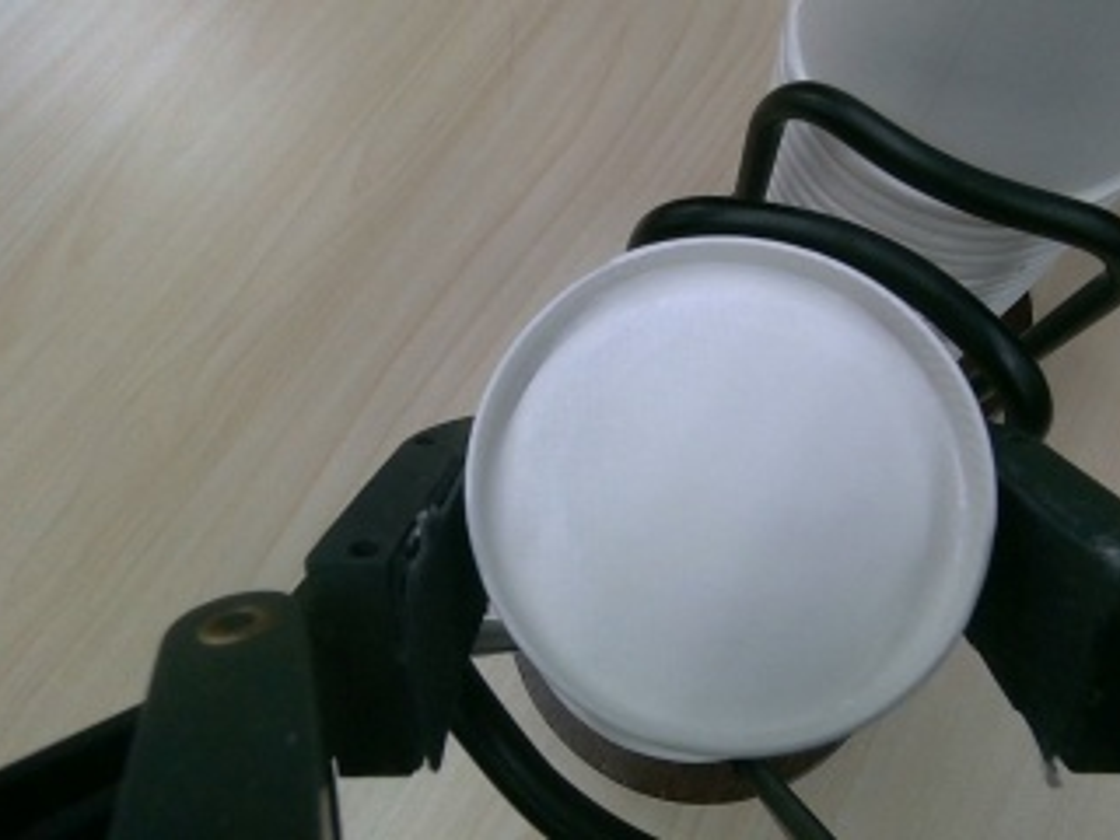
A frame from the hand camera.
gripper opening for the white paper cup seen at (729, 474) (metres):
0.05
